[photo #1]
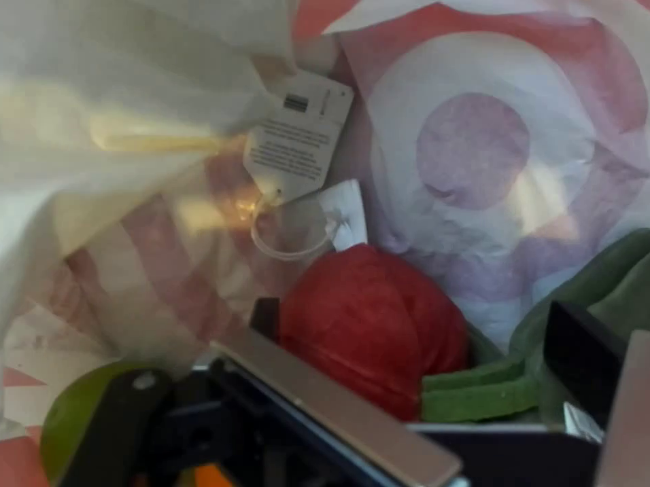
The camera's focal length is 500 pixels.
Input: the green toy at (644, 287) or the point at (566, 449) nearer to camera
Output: The point at (566, 449) is nearer the lens.
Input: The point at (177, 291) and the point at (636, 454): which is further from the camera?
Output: My answer is the point at (177, 291).
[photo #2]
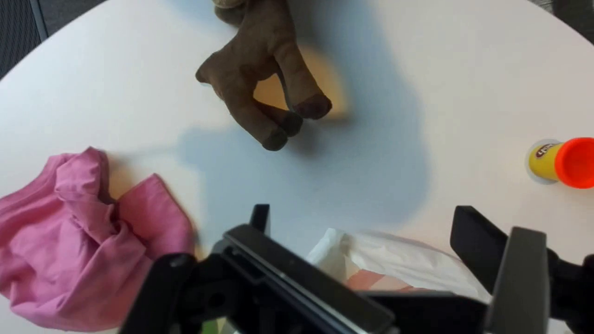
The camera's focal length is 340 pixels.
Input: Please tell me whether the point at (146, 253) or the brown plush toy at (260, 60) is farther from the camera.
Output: The point at (146, 253) is the more distant one.
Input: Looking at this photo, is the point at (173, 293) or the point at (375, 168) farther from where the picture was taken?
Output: The farther one is the point at (375, 168).
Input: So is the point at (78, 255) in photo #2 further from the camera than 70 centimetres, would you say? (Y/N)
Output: N.
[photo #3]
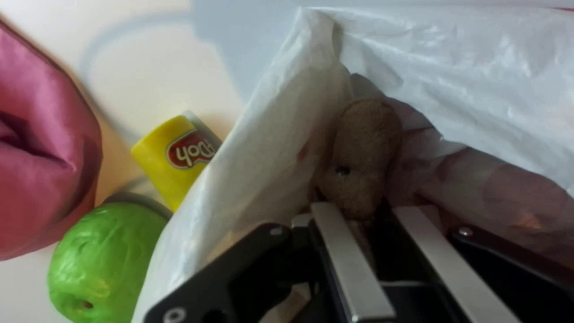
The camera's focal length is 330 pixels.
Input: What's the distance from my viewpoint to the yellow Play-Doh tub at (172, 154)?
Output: About 17.9 centimetres.
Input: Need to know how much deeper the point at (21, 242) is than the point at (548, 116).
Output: Depth difference is 11.0 centimetres.
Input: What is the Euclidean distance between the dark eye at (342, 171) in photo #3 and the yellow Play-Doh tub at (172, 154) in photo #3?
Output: Just about 9.5 centimetres.
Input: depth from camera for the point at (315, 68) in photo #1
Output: The point at (315, 68) in photo #1 sits about 18.2 centimetres away.
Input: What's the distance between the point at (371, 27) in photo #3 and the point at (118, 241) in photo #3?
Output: Just about 18.7 centimetres.
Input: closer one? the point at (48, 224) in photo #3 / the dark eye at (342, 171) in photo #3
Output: Pretty sure it's the dark eye at (342, 171) in photo #3.
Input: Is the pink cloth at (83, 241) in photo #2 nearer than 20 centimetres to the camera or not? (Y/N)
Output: N.
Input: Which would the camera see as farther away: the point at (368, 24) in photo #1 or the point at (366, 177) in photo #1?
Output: The point at (366, 177) in photo #1 is farther.
